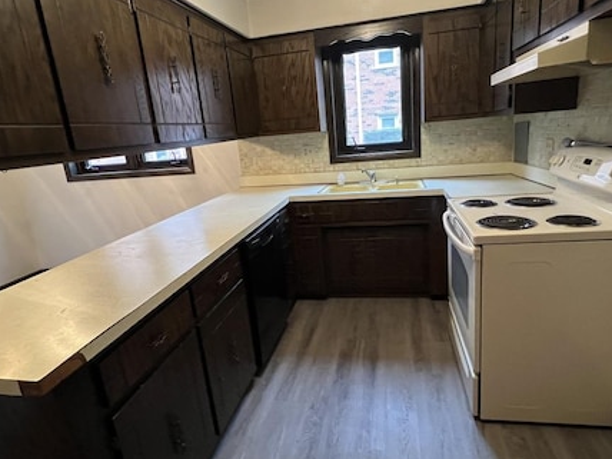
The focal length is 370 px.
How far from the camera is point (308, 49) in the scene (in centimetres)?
298

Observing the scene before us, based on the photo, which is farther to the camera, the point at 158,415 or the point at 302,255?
the point at 302,255

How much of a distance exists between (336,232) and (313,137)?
95cm

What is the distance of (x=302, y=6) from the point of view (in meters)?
2.93

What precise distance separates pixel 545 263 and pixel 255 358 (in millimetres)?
1567

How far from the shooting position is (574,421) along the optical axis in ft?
5.44

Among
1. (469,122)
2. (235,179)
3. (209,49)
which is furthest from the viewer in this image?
(235,179)

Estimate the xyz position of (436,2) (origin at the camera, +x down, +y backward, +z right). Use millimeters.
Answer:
(-1661, -2682, 961)

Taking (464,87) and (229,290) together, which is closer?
(229,290)

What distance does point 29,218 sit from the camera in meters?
4.15

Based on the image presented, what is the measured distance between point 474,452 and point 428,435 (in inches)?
7.8

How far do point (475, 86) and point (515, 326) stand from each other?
1.85 m

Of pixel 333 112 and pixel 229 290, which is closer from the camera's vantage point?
pixel 229 290

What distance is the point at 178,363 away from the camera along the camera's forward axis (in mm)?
1396

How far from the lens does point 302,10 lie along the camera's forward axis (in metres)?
2.94

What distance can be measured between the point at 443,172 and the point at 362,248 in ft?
3.23

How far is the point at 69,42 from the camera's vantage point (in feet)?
4.71

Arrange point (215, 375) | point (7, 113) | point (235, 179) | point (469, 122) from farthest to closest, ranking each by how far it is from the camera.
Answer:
point (235, 179) → point (469, 122) → point (215, 375) → point (7, 113)

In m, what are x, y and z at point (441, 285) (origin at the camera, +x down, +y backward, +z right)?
(0.43, -2.85, 1.05)

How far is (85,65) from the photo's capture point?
1.51m

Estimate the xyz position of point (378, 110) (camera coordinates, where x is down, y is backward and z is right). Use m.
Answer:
(-1.04, -3.26, 0.64)

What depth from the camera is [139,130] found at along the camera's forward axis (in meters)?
1.81

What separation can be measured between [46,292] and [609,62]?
229 centimetres
